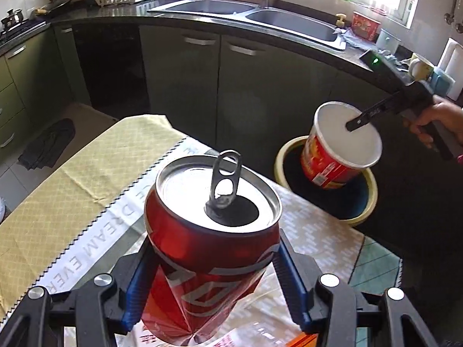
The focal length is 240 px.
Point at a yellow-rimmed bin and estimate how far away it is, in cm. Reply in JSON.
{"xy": [364, 209], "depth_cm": 40.5}
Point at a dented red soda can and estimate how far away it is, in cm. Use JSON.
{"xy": [206, 232], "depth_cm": 8.6}
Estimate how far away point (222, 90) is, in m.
0.89
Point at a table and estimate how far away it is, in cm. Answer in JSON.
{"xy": [36, 217], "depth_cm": 30.5}
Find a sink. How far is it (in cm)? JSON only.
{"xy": [291, 20], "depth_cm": 87.7}
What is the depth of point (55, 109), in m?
1.48
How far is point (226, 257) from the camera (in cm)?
8.6
